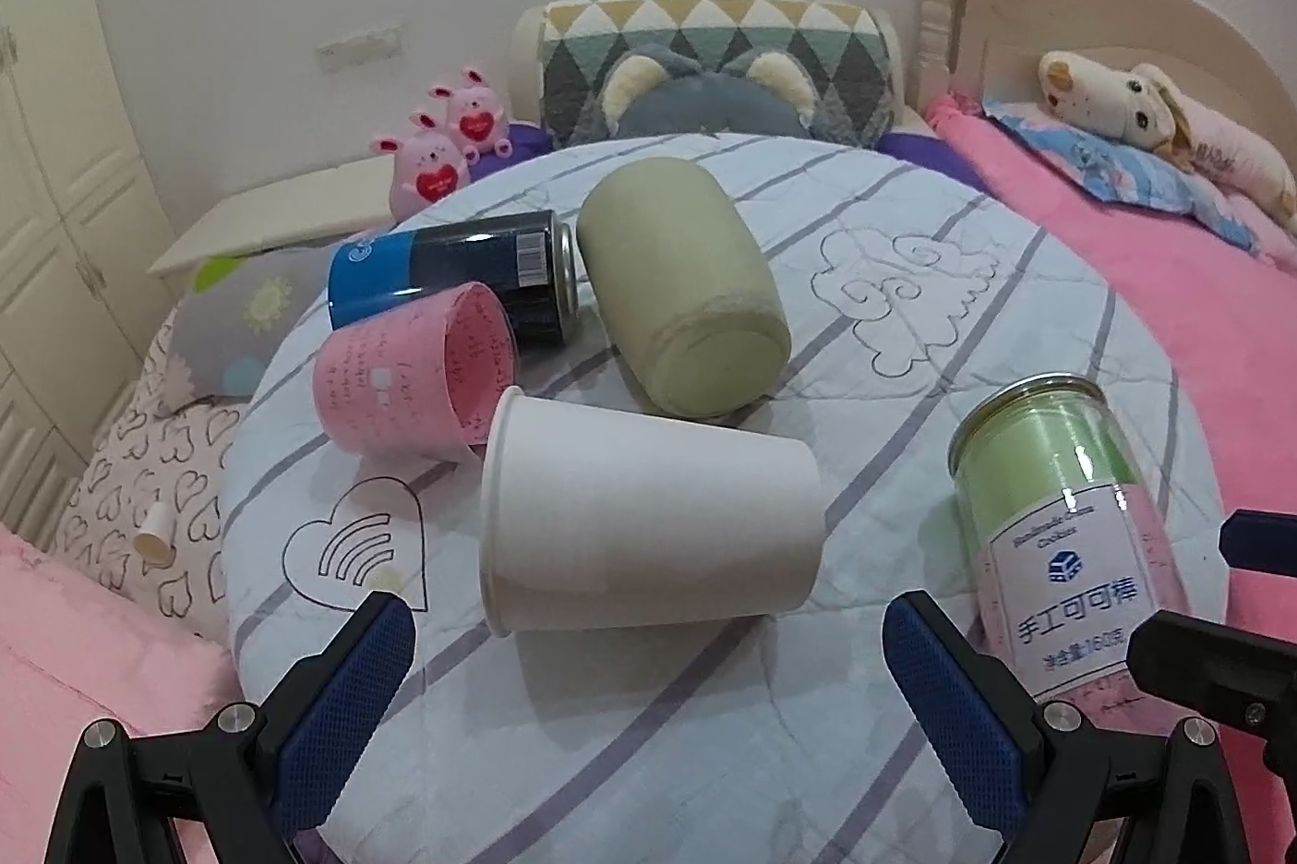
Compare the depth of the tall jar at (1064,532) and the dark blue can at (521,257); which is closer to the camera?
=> The tall jar.
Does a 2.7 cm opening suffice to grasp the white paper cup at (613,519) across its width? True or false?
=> False.
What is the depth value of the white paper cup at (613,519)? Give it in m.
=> About 0.135 m.
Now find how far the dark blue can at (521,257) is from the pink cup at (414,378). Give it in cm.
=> About 7.8 cm.
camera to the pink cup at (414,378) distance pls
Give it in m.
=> About 0.182 m.
